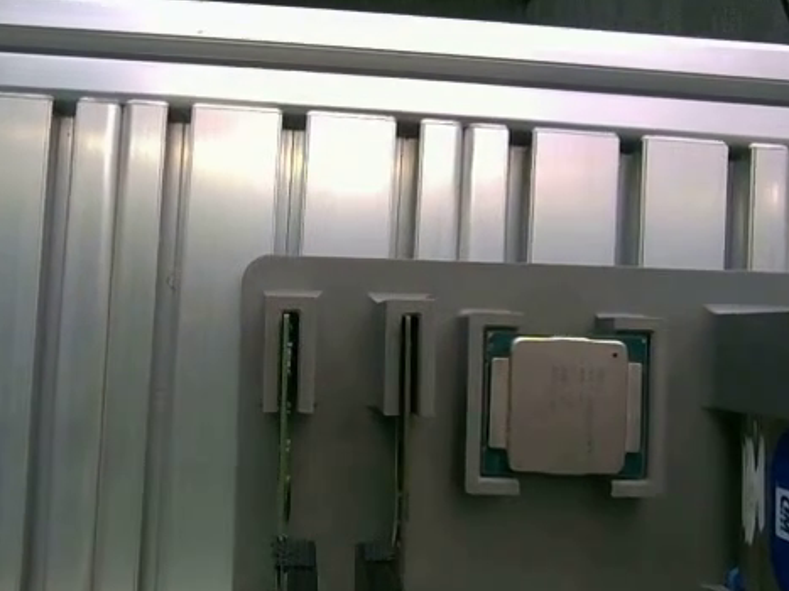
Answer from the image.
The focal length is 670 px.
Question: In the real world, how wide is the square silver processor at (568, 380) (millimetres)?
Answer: approx. 38 millimetres

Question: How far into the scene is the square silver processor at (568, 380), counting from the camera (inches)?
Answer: approx. 8.2 inches

